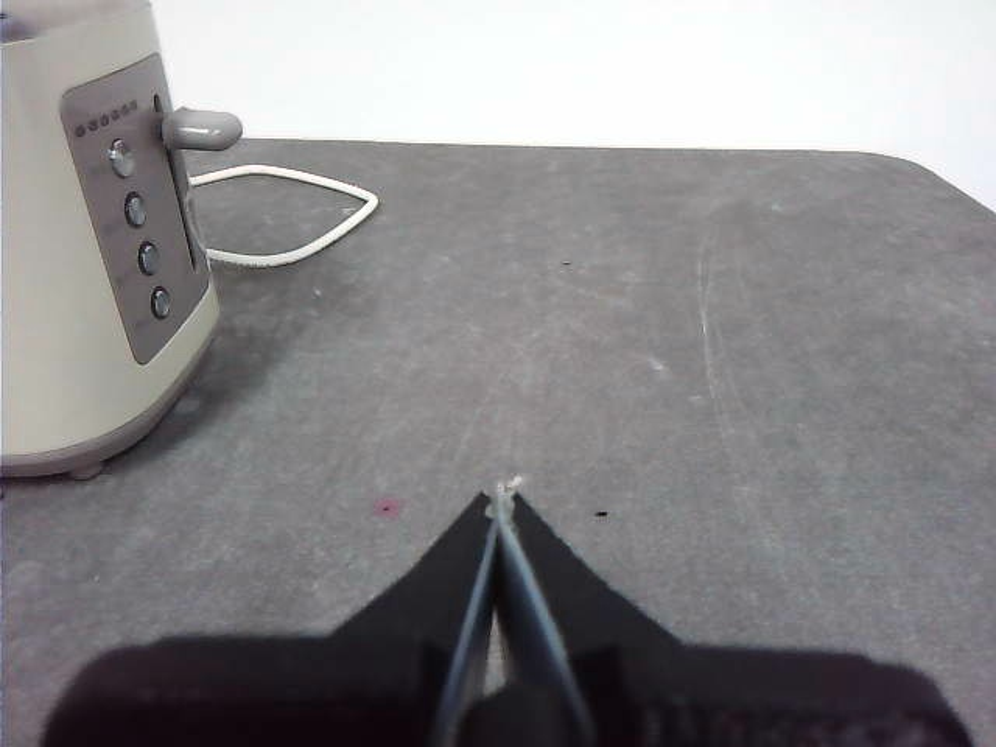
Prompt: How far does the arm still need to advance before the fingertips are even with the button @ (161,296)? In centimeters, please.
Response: I'd say 18 cm.

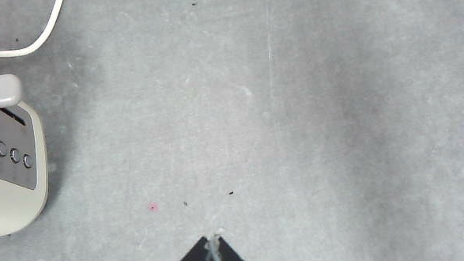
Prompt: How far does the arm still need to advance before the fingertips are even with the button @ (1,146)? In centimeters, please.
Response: I'd say 18 cm.

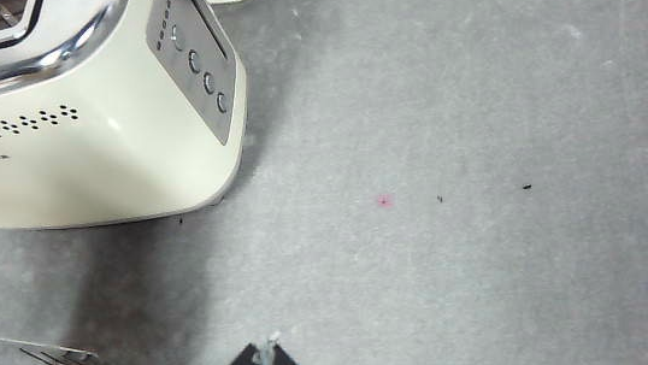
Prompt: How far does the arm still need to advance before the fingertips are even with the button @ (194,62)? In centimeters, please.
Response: I'd say 24 cm.

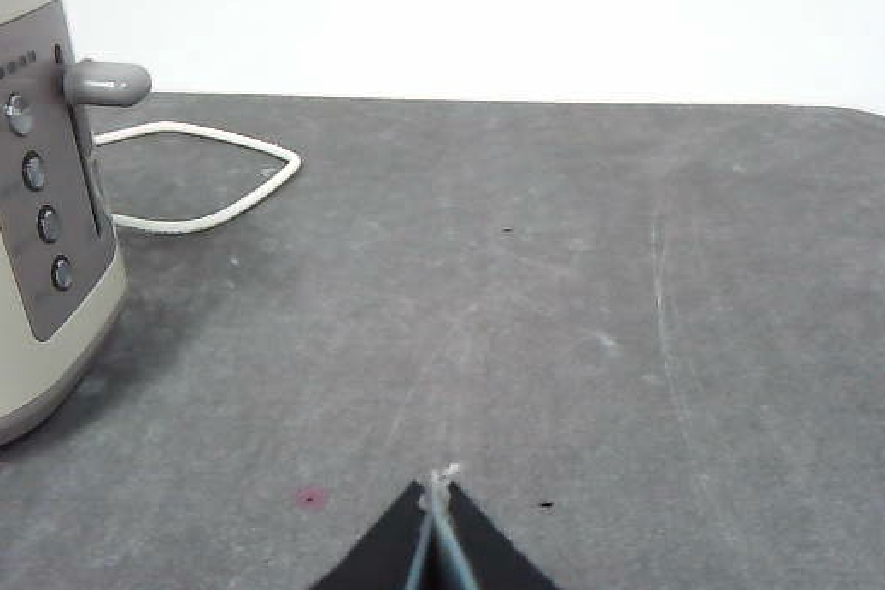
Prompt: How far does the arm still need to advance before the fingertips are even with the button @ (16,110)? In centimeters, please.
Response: I'd say 16 cm.

